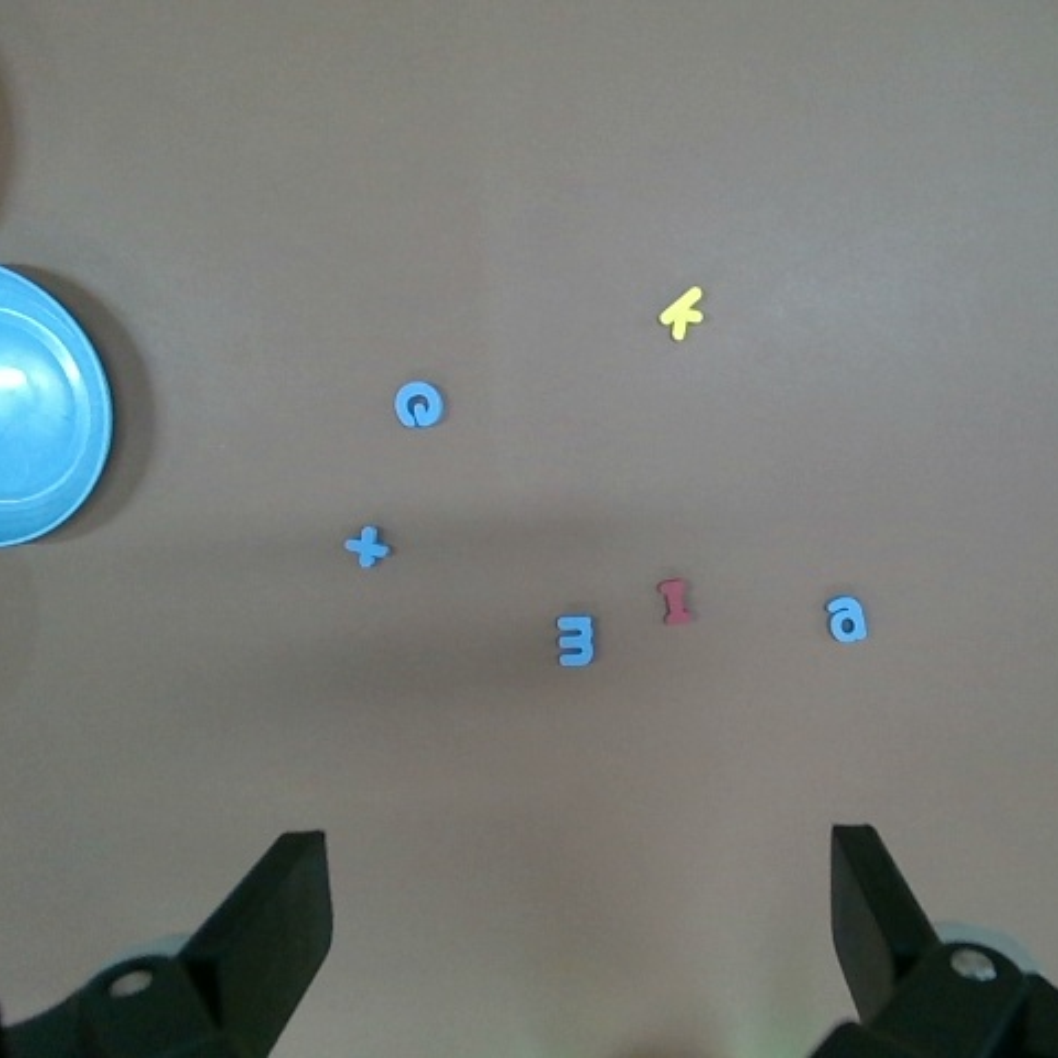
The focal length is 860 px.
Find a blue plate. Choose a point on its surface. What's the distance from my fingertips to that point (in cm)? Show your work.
Where the fingertips would meet: pixel (579, 843), depth ≈ 16.4 cm
Blue plate: pixel (16, 380), depth ≈ 60.1 cm
Forward = object depth - fingertip depth = 60.1 - 16.4 = 43.7 cm
Right of the fingertips ≈ -43.0 cm
Down from the fingertips ≈ -16.8 cm
Distance = √(forward² + right² + down²) = √(43.7² + (-43.0)² + (-16.8)²) = 63.6 cm
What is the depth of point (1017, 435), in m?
0.592
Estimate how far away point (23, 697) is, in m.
0.654
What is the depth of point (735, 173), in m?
0.567
